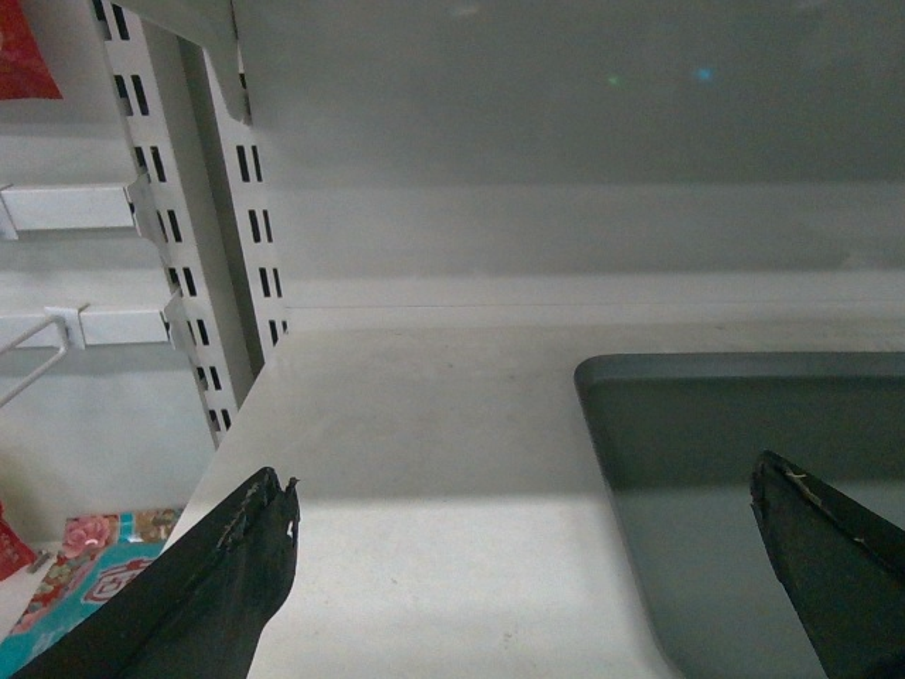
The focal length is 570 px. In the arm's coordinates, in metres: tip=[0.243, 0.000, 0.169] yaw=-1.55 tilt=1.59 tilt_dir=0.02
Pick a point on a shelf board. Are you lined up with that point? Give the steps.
Shelf board: at (424, 423)
Going straight down, the gripper lands: below the image
Offset right in the image ≈ -0.033 m
Offset up in the image ≈ 0.232 m
Image right, in the arm's axes = (cos(yaw), sin(yaw)) = (cos(-1.55), sin(-1.55)) = (0.021, -1.000)
Image up, in the arm's axes = (-sin(yaw), cos(yaw)) = (1.000, 0.021)
Move = offset right × image right + offset up × image up = -0.033 × (0.021, -1.000) + 0.232 × (1.000, 0.021) = (0.231, 0.038) m
Goal = tip + move = (0.243, 0.000) + (0.231, 0.038) = (0.474, 0.038) m
Length of the move = √(0.231² + 0.038²) = 0.234 m
Lined up (within 0.02 m)? 0.234 ≥ 0.02, so no
